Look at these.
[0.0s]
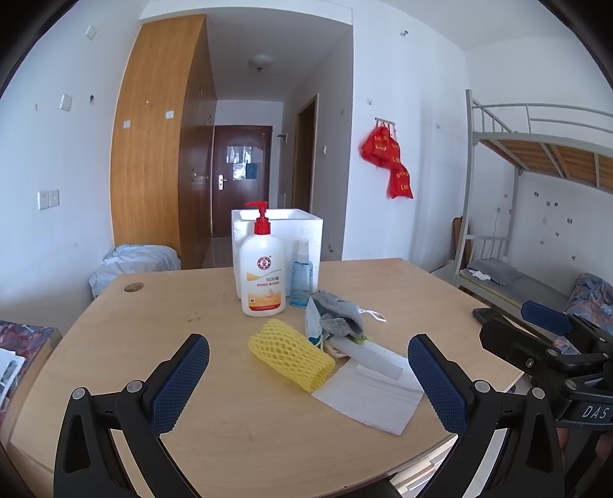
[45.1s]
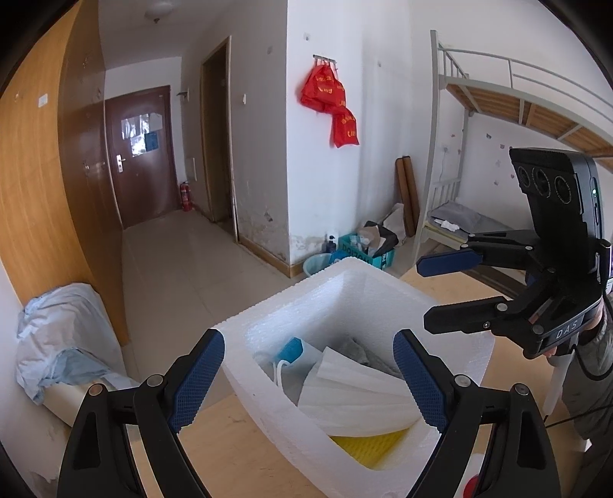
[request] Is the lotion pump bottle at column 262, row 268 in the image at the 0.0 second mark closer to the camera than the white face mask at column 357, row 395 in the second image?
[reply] no
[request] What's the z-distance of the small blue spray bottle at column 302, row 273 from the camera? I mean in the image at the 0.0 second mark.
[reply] ~43.6 cm
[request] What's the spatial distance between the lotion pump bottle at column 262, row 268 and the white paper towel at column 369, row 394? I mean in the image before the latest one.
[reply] ~24.8 cm
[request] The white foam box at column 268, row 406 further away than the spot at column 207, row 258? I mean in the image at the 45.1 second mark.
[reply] no
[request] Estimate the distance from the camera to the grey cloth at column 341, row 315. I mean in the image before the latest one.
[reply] ~34.9 cm
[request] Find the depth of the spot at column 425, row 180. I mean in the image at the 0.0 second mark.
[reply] ~191.6 cm
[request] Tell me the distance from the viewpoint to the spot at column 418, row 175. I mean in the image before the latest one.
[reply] ~187.7 cm
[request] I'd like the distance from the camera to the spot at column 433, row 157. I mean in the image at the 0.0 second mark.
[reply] ~186.4 cm
